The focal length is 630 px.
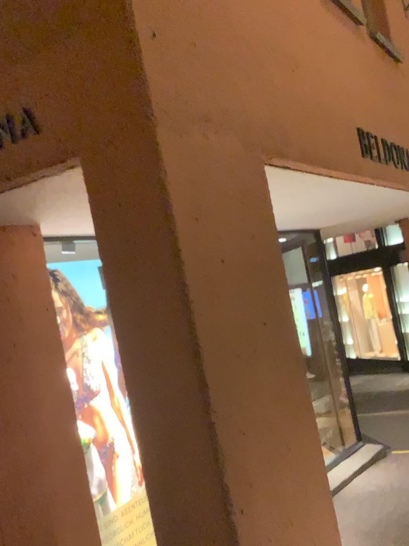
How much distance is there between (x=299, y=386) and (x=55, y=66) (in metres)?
1.35

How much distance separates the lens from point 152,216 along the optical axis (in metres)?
1.81

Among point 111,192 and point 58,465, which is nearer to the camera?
point 111,192

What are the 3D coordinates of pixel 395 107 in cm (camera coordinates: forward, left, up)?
(476, -144, 124)

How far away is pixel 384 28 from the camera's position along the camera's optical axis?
491 cm

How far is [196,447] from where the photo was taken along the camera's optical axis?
1794 mm

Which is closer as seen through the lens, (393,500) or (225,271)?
(225,271)

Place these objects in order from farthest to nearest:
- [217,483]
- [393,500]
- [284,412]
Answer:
[393,500]
[284,412]
[217,483]

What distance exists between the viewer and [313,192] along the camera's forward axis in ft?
13.4

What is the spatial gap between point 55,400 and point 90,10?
173cm

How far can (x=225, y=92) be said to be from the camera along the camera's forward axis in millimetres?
2261

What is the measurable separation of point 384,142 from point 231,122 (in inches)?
90.6

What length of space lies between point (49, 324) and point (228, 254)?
125 cm

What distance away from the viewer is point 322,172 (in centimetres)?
316

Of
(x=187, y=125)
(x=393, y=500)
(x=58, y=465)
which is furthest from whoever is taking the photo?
(x=393, y=500)

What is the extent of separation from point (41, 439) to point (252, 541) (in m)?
1.27

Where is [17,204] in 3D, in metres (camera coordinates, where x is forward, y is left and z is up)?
(2.52, 0.74, 0.27)

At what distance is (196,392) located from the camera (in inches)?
70.4

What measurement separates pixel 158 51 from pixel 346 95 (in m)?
2.05

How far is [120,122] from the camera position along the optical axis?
183cm

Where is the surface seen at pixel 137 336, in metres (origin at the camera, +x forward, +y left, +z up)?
(1.87, 0.20, -0.19)

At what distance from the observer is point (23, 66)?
2.01m
